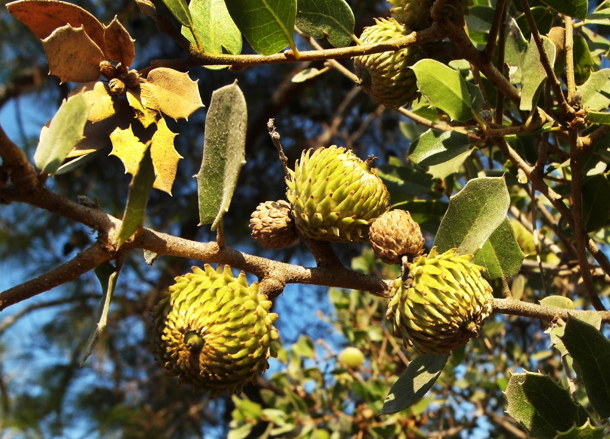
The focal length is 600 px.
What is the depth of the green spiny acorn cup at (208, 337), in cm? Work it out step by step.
Edge pixels: (218, 265), (218, 394)
True size ≈ 2.6 cm
Size in the image = 394 - 265 = 129 px
Distance = focal length · true size / size in the image = 600 · 2.6 / 129 = 12.1 cm
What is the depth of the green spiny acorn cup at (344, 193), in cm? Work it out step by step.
Edge pixels: (286, 194), (389, 194)
True size ≈ 2.4 cm
Size in the image = 389 - 286 = 103 px
Distance = focal length · true size / size in the image = 600 · 2.4 / 103 = 14.0 cm
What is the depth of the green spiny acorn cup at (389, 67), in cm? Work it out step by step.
Edge pixels: (389, 17), (389, 106)
True size ≈ 2.3 cm
Size in the image = 106 - 17 = 89 px
Distance = focal length · true size / size in the image = 600 · 2.3 / 89 = 15.5 cm
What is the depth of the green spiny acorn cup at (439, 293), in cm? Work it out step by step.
Edge pixels: (434, 246), (434, 353)
True size ≈ 2.2 cm
Size in the image = 353 - 246 = 107 px
Distance = focal length · true size / size in the image = 600 · 2.2 / 107 = 12.3 cm
